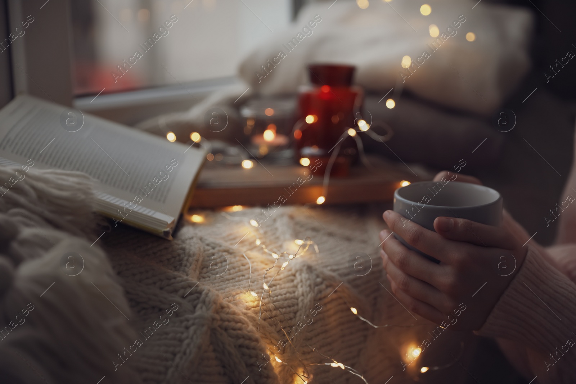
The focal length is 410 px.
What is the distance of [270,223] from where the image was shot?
24.7 inches

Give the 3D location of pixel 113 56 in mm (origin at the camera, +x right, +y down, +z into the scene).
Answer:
(-459, -356, 1067)

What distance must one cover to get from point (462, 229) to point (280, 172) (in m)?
0.39

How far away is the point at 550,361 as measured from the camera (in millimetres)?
482

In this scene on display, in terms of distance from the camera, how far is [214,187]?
0.66 meters

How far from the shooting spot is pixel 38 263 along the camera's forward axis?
297 mm

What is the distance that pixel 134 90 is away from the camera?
3.55 ft

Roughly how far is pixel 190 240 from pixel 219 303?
119mm

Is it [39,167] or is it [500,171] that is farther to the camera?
[500,171]

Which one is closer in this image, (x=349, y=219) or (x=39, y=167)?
(x=39, y=167)

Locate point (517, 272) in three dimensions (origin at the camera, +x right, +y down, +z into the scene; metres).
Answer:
(0.25, 0.09, 0.45)

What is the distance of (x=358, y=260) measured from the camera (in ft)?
1.82

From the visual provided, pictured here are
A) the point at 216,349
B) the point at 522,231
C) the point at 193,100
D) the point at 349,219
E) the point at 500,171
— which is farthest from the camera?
the point at 193,100

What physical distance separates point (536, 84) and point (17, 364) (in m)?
1.11

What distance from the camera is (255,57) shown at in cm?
101

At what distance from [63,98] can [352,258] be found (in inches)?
23.2

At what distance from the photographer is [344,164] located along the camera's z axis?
72cm

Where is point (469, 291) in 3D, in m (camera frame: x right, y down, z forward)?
(0.19, 0.10, 0.43)

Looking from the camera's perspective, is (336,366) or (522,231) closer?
(336,366)

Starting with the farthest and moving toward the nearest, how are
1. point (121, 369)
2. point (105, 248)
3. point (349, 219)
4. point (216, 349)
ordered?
point (349, 219) > point (105, 248) > point (216, 349) > point (121, 369)

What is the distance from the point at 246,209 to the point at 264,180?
0.06 metres

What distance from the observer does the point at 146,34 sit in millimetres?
1117

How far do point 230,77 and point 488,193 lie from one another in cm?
109
